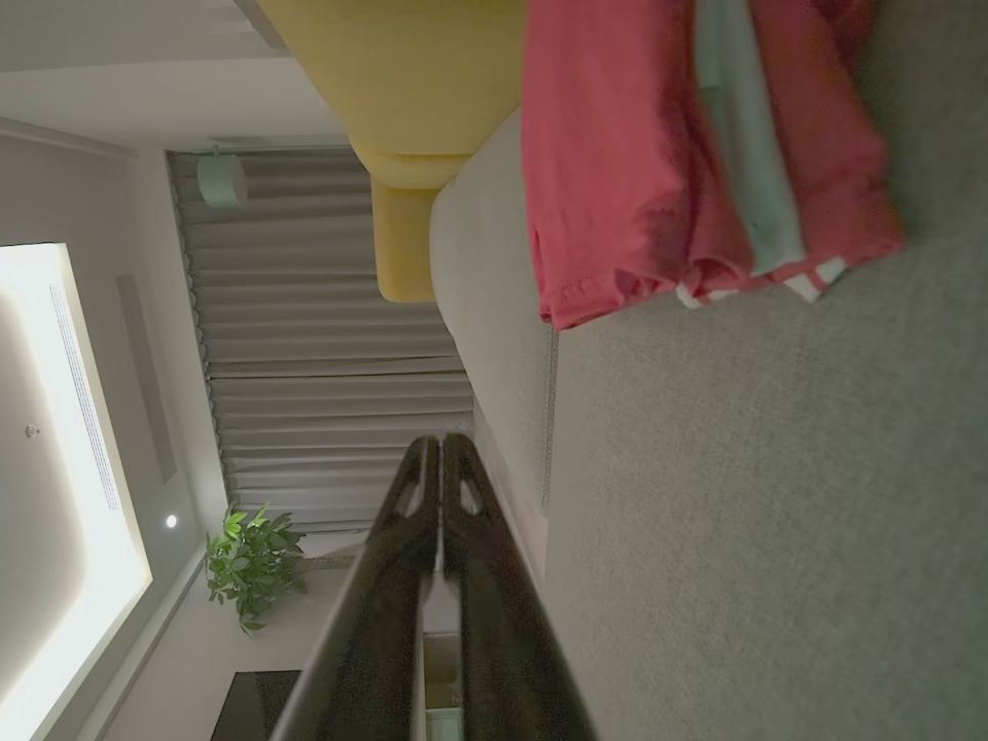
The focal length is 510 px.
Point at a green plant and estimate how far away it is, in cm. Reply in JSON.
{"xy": [254, 554], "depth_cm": 336.2}
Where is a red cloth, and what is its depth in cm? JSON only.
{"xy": [634, 224], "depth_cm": 13.1}
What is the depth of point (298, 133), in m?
2.833
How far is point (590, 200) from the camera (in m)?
0.182
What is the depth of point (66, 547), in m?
2.818
